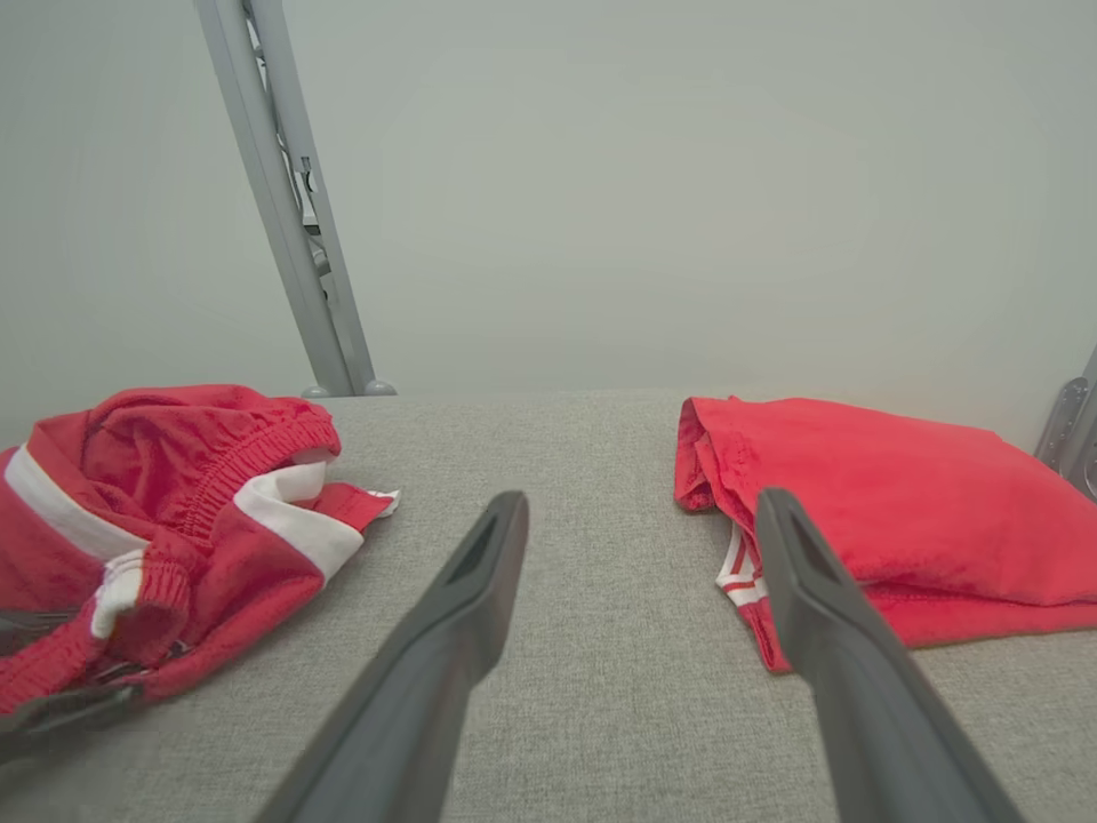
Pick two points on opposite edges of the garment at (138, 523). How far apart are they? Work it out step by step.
Actual size ≈ 11.2 cm
Opposite edges: (123, 393), (160, 700)
Size in the image = sqrt((160 - 123)^2 + (700 - 393)^2) = 309 px
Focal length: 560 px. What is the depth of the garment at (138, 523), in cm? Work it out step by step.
Distance = focal length * actual size / size in the image = 560 * 11.2 / 309 = 20.3 cm
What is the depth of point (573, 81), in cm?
56.1
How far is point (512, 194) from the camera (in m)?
0.616
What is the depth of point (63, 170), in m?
0.562
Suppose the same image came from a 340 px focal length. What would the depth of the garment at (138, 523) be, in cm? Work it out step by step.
Distance = focal length * actual size / size in the image = 340 * 11.2 / 309 = 12.3 cm
